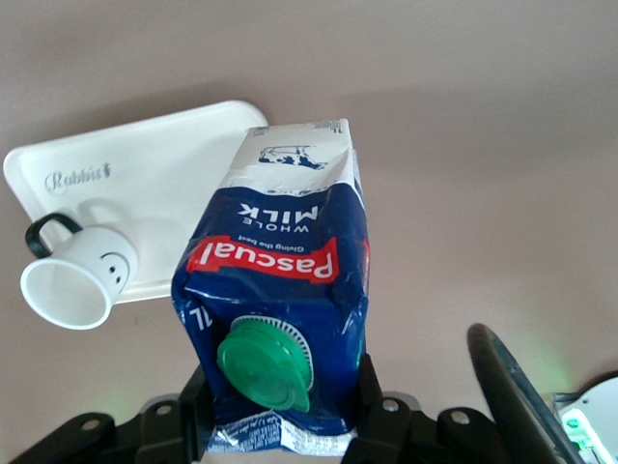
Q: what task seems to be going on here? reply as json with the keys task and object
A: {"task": "grasping or moving a carton", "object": "milk carton"}
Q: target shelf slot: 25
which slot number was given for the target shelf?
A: slot 25
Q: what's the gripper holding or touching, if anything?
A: it looks like it's got a milk carton between its fingers.
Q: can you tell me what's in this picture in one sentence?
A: a blue and white milk carton with a green cap sits between black gripper fingers, with a white tray and a white mug with a black handle off to the left.
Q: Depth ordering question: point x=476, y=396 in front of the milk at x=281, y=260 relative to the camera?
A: Nope
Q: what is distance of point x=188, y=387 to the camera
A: Approximately 0.129 m
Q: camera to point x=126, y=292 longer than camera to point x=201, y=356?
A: Yep
